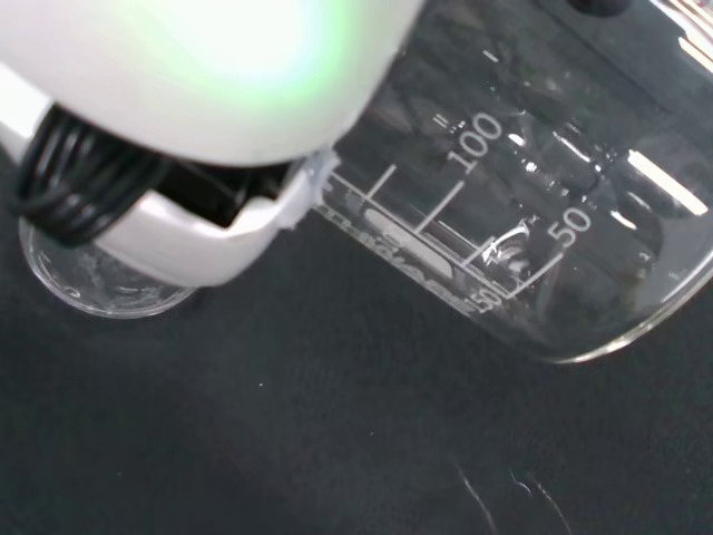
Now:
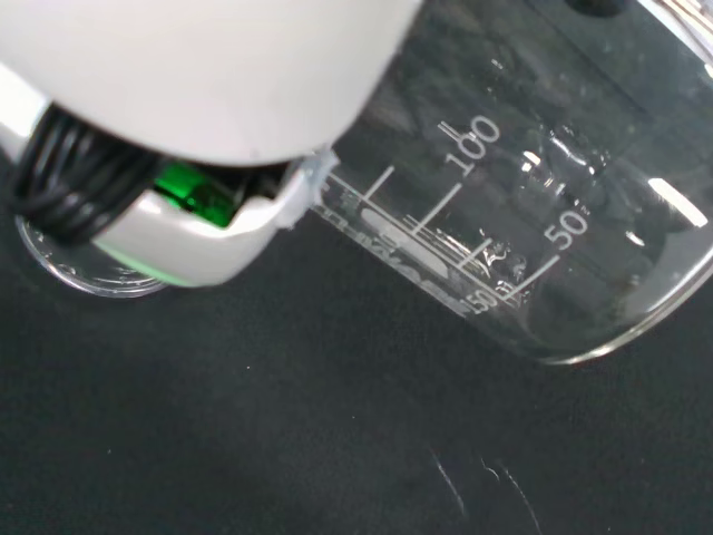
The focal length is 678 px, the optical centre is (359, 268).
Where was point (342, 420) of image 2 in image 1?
[360, 436]
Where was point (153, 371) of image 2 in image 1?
[162, 391]
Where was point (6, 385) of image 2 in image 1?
[13, 409]
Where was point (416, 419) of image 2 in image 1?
[438, 433]
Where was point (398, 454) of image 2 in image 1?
[421, 470]
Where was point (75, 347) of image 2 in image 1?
[82, 369]
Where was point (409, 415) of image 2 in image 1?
[431, 429]
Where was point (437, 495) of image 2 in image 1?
[464, 512]
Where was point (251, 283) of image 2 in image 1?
[261, 299]
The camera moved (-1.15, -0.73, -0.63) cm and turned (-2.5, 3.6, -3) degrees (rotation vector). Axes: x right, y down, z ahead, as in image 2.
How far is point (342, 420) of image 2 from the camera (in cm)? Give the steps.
Match in image 1: (360, 436)
Lens distortion: small
Corrected for the turn = (360, 436) rotated by (2.5, -3.6, 3) degrees = (310, 404)
Shift in x = 310 - 342 = -32 px
Pixels from centre = 310 - 359 = -49 px
Depth = (focal length * move right - pixels from centre * move ahead) / shift = (678 * (-1.15) - (-49) * (-0.63)) / (-32) = (-779.7 - 30.87) / (-32) = -810.57 / (-32) = 25.3 cm
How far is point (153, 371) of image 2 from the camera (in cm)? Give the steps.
Match in image 1: (162, 391)
Lens distortion: small
Corrected for the turn = (162, 391) rotated by (2.5, -3.6, 3) degrees = (111, 351)
Shift in x = 111 - 153 = -42 px
Pixels from centre = 111 - 359 = -248 px
Depth = (focal length * move right - pixels from centre * move ahead) / shift = (678 * (-1.15) - (-248) * (-0.63)) / (-42) = (-779.7 - 156.24) / (-42) = -935.94 / (-42) = 22.3 cm
